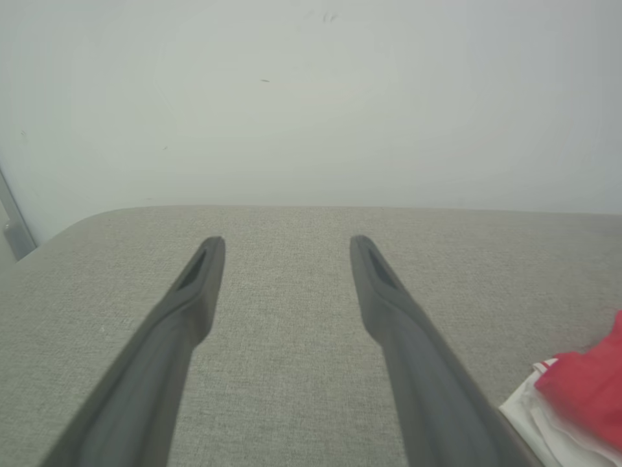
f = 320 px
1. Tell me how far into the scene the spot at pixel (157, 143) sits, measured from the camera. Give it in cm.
60.4 cm
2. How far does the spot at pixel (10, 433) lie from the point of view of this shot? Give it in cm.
19.0 cm
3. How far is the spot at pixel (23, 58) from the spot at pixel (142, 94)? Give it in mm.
232 mm
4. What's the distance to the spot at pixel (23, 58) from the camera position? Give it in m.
0.526 m
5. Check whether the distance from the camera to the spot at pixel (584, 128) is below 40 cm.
No
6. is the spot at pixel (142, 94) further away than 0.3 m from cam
Yes
